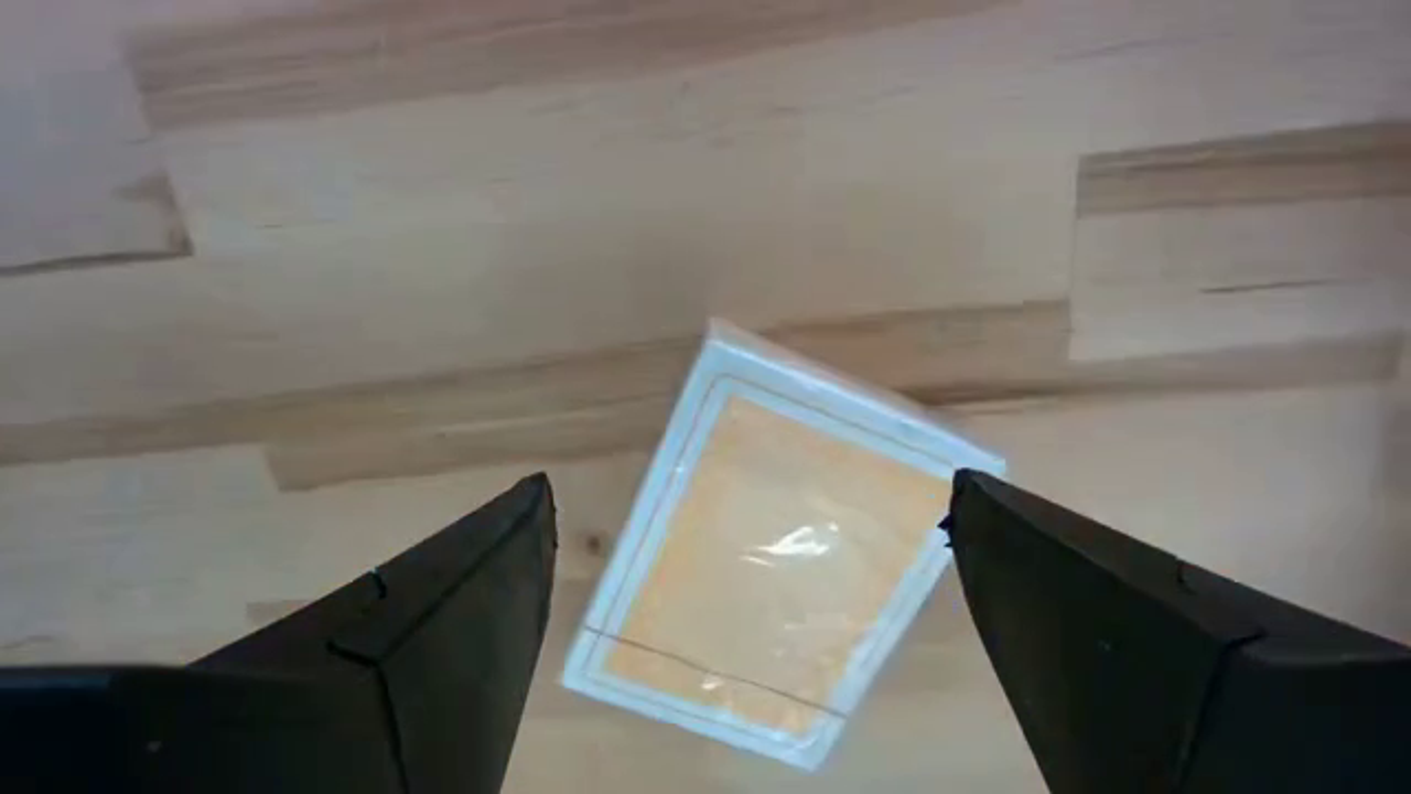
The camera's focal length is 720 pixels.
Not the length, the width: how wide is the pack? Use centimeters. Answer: 6.6 cm.
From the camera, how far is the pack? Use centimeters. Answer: 15.1 cm.
